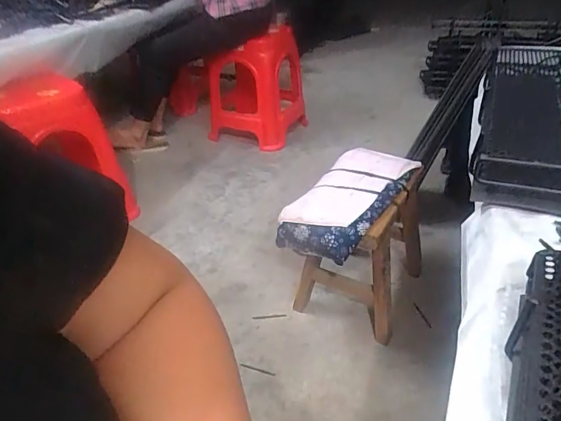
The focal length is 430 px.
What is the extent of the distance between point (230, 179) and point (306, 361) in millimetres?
777

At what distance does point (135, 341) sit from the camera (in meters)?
0.27

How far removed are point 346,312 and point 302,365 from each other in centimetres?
18.3

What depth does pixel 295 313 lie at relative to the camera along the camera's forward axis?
1134mm

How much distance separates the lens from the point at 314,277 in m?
1.07

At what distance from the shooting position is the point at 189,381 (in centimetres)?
26.7

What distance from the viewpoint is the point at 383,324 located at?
103.7 cm

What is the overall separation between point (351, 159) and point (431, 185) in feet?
2.14

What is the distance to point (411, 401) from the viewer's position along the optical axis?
0.92 metres

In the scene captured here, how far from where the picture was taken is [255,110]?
174.3 centimetres

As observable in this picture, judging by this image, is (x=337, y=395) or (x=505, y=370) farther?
(x=337, y=395)

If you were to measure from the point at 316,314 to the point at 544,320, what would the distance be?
0.80m

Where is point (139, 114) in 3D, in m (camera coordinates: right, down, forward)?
(-0.554, -0.378, 1.704)

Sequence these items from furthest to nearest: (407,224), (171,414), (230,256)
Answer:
(230,256)
(407,224)
(171,414)

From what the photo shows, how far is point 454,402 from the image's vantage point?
42.0 centimetres

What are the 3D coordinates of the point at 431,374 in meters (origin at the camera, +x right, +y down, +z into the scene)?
(0.333, 0.361, 0.956)

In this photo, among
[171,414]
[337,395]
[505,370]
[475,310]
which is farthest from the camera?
[337,395]

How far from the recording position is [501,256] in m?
0.54

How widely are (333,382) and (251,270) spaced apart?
15.13 inches

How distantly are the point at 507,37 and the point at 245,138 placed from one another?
3.976 feet

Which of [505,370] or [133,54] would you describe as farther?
[133,54]

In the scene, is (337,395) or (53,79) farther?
(53,79)

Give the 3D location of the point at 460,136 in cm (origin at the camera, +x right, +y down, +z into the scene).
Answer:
(56.1, -23.1, 135.2)
